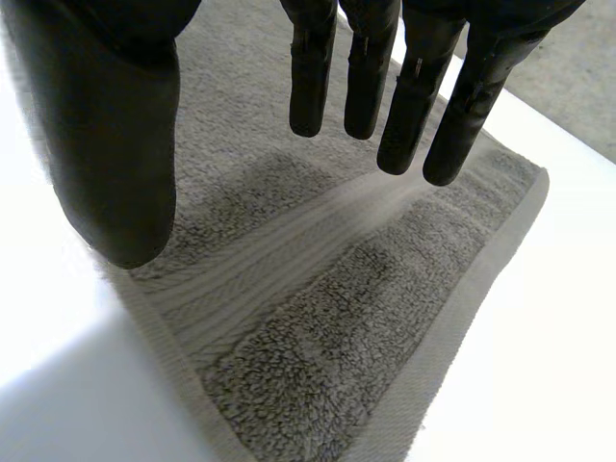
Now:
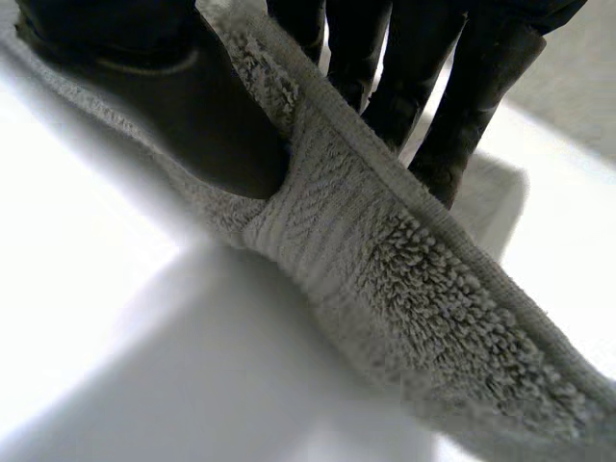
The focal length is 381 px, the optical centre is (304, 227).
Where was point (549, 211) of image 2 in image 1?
[566, 207]
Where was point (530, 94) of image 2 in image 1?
[552, 100]
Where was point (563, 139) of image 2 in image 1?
[581, 145]
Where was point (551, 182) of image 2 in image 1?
[570, 182]
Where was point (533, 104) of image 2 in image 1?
[554, 109]
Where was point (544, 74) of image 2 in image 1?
[567, 80]
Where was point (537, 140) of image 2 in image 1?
[556, 143]
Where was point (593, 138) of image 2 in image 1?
[611, 146]
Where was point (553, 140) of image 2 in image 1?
[572, 145]
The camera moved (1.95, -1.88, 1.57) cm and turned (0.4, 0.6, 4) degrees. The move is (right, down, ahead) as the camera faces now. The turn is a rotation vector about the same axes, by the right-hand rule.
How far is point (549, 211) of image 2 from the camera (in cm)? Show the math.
Same point in image 1: (566, 207)
Lens distortion: small
Without the rotation = (566, 207) rotated by (-0.4, -0.6, -4) degrees = (558, 192)
Disparity in y = 192 − 211 = -19 px
Pixels from centre = 192 − 227 = -35 px
Depth = (focal length × move down − pixels from centre × move ahead) ÷ disparity = (381 × (-1.88) − (-35) × 1.57) ÷ (-19) = (-716.28 − (-54.95)) ÷ (-19) = -661.33 ÷ (-19) = 34.8 cm
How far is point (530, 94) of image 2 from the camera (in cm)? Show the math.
Same point in image 1: (552, 100)
Lens distortion: small
Without the rotation = (552, 100) rotated by (-0.4, -0.6, -4) degrees = (537, 87)
Disparity in x = 537 − 530 = 7 px, too small to triangulate
Depth ≈ 62.3 cm
